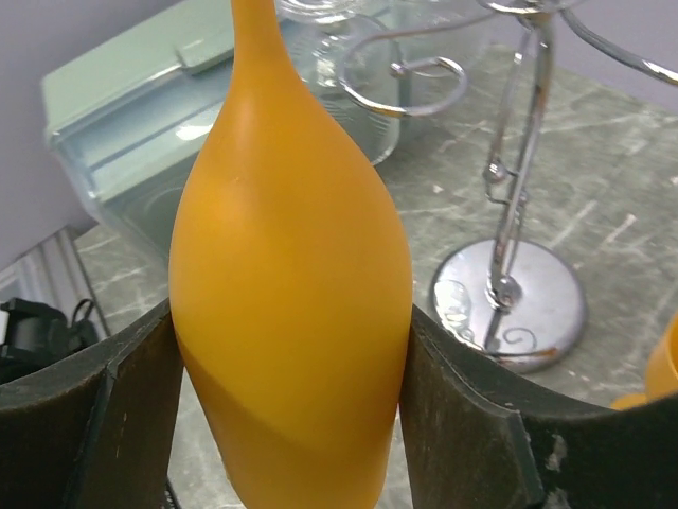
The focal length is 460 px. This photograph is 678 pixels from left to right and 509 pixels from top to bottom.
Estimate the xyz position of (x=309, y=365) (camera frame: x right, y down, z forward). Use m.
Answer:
(-0.007, 0.025, 0.102)

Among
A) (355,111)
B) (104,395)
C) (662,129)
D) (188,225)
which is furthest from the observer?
(662,129)

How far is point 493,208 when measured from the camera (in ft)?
1.79

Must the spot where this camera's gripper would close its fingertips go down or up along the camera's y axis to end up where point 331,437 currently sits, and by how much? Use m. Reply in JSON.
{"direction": "down", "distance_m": 0.026}

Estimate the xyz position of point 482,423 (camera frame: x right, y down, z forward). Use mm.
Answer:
(22, 26, 71)

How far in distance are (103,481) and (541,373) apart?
42.5 centimetres

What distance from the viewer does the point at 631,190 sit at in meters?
0.52

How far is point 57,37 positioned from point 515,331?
620mm

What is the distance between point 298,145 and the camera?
0.320ft

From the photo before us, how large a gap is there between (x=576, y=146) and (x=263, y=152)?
577 millimetres

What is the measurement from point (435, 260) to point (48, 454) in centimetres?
48.6

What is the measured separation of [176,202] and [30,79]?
27.7cm

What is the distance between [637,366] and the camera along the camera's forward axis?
0.42 m

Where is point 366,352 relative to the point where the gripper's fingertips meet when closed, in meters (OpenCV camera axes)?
(0.021, 0.005, -0.042)

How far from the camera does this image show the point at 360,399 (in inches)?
4.37

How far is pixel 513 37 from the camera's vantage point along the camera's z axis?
0.70 metres

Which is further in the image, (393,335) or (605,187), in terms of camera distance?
(605,187)

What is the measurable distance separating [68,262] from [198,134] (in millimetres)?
341

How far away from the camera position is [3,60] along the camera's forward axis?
0.52 meters

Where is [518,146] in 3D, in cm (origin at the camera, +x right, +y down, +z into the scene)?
(22.0, -13.3, 57.9)

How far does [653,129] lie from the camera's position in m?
0.56

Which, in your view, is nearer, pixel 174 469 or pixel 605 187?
pixel 174 469

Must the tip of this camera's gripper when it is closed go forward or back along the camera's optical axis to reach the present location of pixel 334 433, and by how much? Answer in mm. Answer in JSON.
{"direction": "back", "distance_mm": 38}

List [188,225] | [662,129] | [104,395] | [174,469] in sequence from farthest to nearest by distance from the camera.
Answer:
[662,129] > [174,469] > [188,225] > [104,395]

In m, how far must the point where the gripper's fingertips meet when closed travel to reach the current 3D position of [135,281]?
0.52

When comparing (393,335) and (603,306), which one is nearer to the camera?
(393,335)

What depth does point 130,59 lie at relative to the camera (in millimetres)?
479
